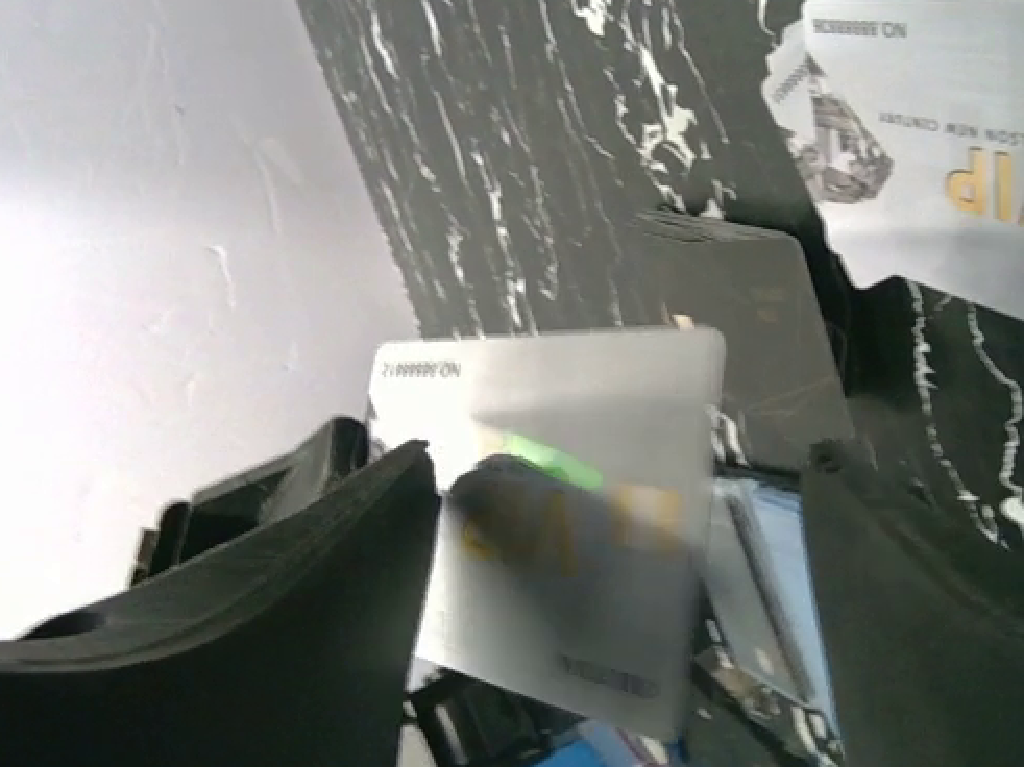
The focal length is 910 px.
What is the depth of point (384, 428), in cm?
16.9
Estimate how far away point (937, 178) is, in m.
0.16
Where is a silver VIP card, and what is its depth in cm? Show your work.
Position in the image: (564, 419)
Edge pixels: (517, 691), (550, 334)
Size in pixels = sqrt((550 - 517)^2 + (691 - 334)^2) = 359 px
Physical size ≈ 5.6 cm
Distance from the camera = focal length * physical size / size in pixels = 910 * 5.6 / 359 = 14.2 cm
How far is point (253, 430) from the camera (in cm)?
81.6
